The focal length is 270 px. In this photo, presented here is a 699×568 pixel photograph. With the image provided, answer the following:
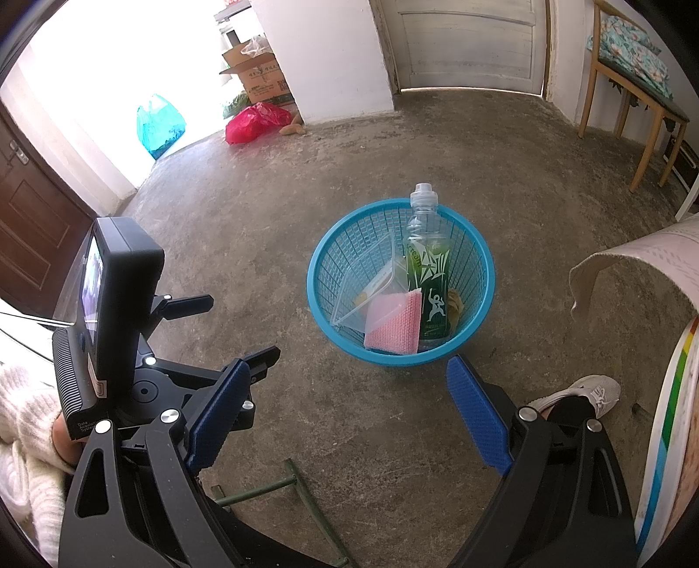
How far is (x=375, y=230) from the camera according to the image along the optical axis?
1.428 feet

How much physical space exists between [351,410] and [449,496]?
0.853ft

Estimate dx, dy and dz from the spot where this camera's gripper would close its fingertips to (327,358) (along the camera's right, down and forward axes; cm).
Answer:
(-3.8, 10.5, 40.6)

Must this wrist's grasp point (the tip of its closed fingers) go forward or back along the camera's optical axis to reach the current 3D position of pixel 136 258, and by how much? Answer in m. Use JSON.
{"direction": "back", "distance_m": 0.044}

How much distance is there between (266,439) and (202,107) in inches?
96.24

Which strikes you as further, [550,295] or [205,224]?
[205,224]

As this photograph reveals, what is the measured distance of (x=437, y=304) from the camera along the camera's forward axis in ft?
1.151

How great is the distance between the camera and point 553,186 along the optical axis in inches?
23.24

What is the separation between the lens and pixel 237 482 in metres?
0.439

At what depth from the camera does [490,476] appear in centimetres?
34.7

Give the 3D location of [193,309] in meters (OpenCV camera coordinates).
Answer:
(-0.144, 0.020, 0.225)

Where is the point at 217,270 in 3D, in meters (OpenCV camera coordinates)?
(-0.381, -0.053, 0.735)

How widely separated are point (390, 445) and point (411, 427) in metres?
0.051

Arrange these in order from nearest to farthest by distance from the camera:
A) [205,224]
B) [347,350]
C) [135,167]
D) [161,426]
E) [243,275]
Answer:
1. [161,426]
2. [347,350]
3. [243,275]
4. [205,224]
5. [135,167]

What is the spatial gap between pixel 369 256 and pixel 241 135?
102.9cm

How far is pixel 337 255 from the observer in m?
0.422

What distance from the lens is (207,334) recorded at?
0.640 metres

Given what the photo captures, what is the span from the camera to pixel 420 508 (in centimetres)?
35.0

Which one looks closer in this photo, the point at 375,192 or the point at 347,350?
the point at 347,350

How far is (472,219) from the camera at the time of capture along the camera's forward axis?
606 millimetres

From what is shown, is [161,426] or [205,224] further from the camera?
[205,224]

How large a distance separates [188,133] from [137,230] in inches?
82.47

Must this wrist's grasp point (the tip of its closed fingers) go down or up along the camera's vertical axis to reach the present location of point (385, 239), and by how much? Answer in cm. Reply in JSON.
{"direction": "up", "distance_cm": 11.5}

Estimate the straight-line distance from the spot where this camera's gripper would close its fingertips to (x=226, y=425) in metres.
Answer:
0.065

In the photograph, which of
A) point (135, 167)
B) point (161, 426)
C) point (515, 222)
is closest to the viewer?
point (161, 426)

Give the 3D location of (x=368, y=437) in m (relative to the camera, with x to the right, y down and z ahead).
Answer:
(0.043, 0.274, 0.442)

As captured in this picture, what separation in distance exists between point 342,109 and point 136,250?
1.118 meters
